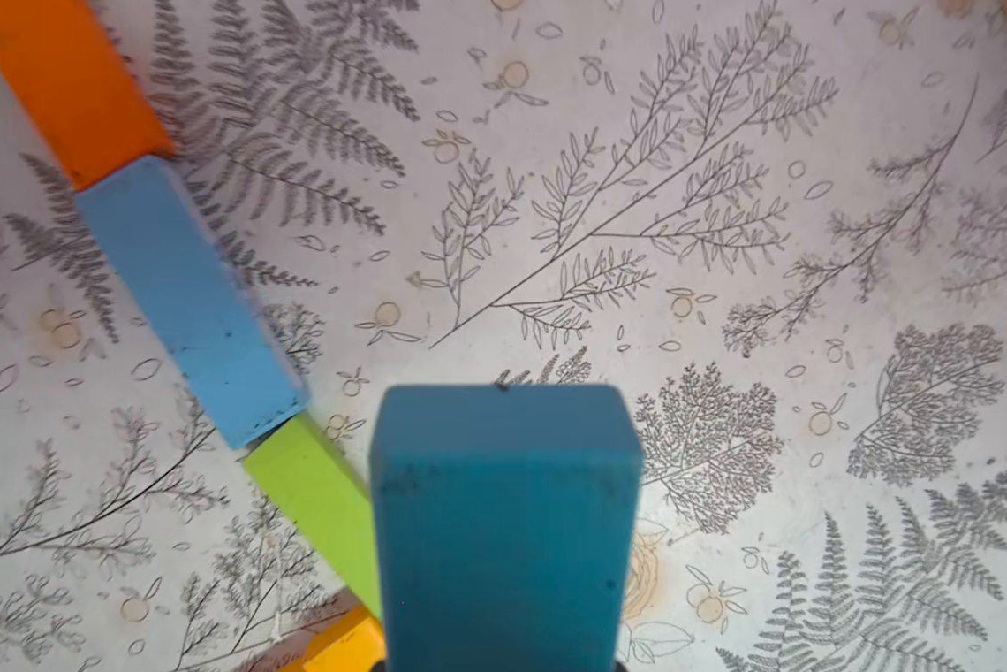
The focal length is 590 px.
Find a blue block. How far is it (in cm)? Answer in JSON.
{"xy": [504, 471], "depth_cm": 6.3}
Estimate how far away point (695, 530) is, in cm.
23.1
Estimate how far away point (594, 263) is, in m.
0.213
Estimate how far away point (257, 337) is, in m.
0.190
